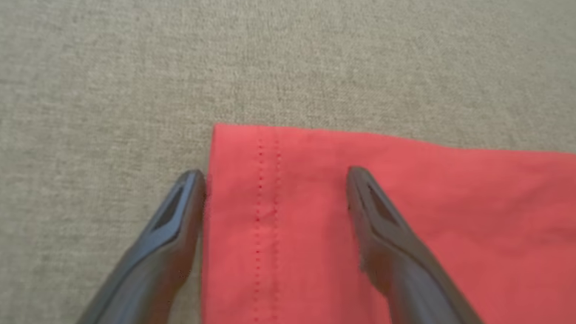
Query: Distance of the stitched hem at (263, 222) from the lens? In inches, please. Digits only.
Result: 3.9
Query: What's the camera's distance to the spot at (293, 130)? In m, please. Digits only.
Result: 0.114
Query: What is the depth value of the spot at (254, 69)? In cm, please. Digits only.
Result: 12.6
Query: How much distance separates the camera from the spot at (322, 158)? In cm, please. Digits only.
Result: 11.1
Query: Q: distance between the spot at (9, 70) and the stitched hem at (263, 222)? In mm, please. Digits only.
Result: 88
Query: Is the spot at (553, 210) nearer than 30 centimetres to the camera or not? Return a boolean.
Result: true
